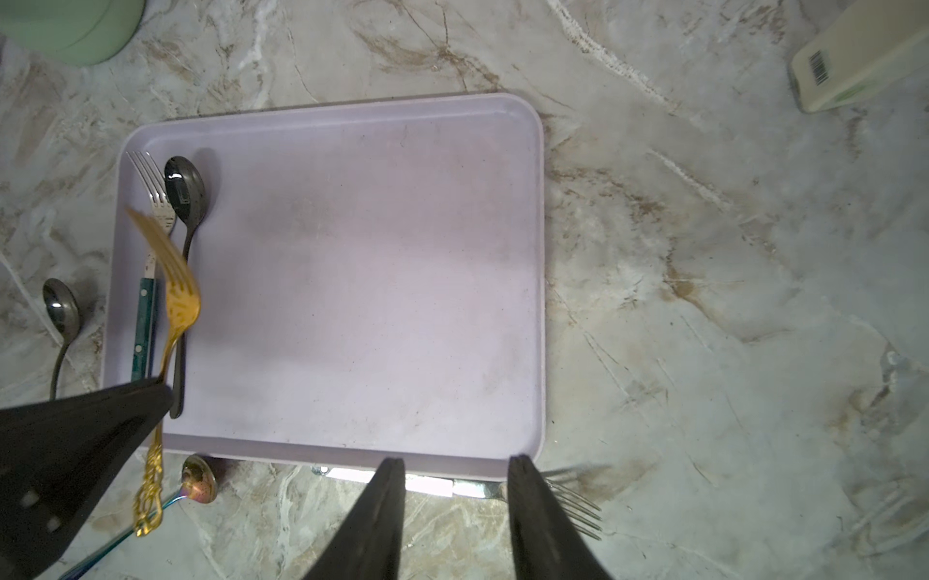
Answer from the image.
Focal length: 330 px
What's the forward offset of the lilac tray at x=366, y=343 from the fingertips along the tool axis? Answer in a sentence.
In the pointing direction, the distance still to close between the jaws and the lilac tray at x=366, y=343 is 0.154 m.
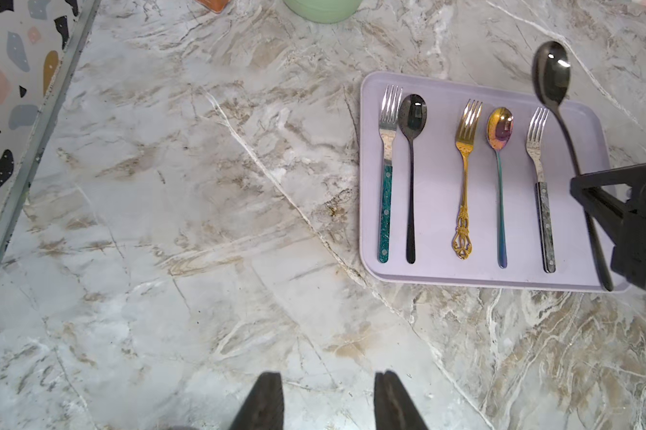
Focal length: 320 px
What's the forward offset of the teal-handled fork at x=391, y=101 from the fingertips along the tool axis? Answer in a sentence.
In the pointing direction, the distance still to close between the jaws and the teal-handled fork at x=391, y=101 is 0.387 m.
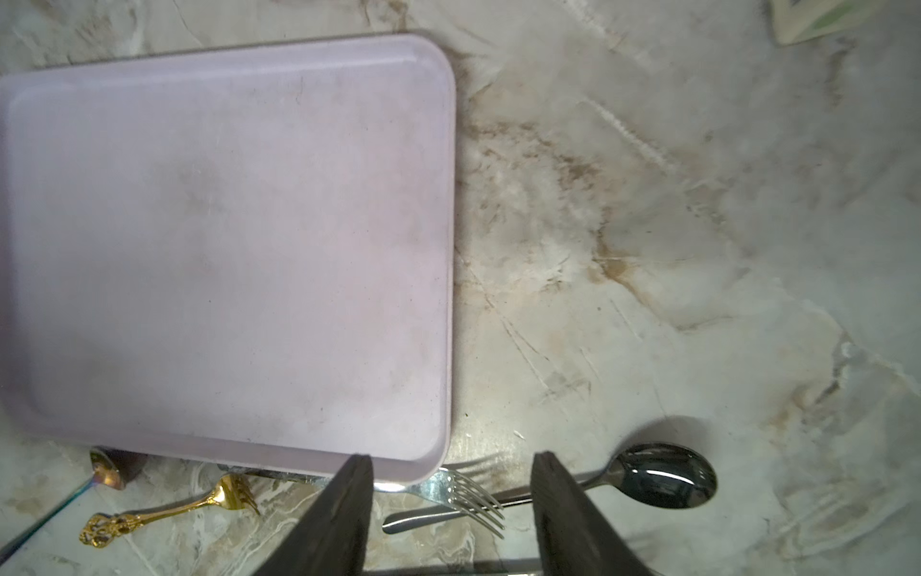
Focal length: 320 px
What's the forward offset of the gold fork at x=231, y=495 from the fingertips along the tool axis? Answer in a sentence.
In the pointing direction, the distance still to close between the jaws and the gold fork at x=231, y=495 is 0.090 m.
